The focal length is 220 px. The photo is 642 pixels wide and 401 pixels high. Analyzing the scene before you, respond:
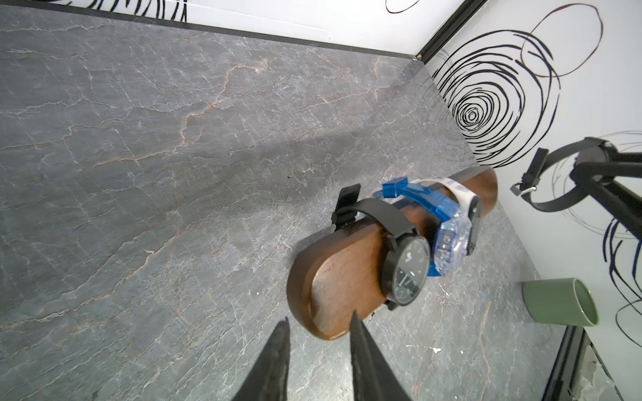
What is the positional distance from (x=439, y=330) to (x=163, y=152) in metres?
0.426

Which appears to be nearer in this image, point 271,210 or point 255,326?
point 255,326

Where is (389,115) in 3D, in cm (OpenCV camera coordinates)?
(14.4, -16.8, 46.2)

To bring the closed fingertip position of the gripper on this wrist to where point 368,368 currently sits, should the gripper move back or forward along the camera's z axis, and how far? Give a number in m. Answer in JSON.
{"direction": "back", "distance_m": 0.029}

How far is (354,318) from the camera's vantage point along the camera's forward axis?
0.091 meters

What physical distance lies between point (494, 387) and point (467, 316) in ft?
0.323

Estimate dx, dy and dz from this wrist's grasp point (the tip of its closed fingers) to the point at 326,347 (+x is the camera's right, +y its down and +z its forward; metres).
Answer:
(0.008, 0.101, 0.155)

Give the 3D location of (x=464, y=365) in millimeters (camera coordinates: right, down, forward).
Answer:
(217, 227, 335)

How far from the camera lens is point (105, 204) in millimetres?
202

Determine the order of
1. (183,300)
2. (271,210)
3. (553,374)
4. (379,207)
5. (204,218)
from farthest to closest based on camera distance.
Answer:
(553,374) > (271,210) > (204,218) > (183,300) > (379,207)

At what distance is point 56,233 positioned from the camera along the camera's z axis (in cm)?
18.2

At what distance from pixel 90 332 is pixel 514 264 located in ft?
2.263

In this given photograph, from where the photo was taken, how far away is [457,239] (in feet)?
0.464

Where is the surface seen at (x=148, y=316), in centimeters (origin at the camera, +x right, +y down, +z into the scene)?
(-14.5, 9.1, 19.1)

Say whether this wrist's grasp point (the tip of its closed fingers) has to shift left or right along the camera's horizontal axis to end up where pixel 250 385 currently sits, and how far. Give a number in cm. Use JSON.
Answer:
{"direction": "left", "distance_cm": 1.9}

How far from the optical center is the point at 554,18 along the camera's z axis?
1.514 ft

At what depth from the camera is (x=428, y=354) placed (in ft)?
1.021

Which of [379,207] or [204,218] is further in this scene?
[204,218]

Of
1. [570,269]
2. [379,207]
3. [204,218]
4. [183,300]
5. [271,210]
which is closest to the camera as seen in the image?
[379,207]

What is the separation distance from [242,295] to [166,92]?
0.235 meters

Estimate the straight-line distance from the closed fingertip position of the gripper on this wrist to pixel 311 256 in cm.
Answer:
3.0

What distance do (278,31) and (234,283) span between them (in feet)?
1.330

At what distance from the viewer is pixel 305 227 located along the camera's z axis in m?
0.288

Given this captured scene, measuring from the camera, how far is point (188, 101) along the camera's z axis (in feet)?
0.889

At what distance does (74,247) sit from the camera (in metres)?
0.184

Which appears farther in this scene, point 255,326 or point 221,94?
point 221,94

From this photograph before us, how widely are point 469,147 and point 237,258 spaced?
0.617 meters
